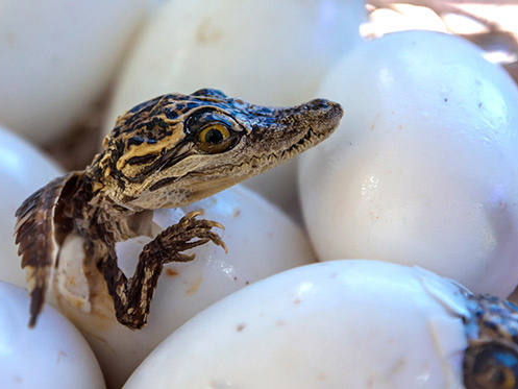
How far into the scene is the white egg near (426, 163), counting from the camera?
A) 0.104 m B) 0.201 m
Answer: B
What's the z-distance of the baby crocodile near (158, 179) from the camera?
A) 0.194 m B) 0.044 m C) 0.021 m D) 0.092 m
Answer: A
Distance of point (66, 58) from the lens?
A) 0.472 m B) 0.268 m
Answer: B
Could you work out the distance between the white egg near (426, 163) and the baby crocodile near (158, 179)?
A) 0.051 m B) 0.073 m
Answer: A
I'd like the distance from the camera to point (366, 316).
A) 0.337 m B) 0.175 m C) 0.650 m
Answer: B
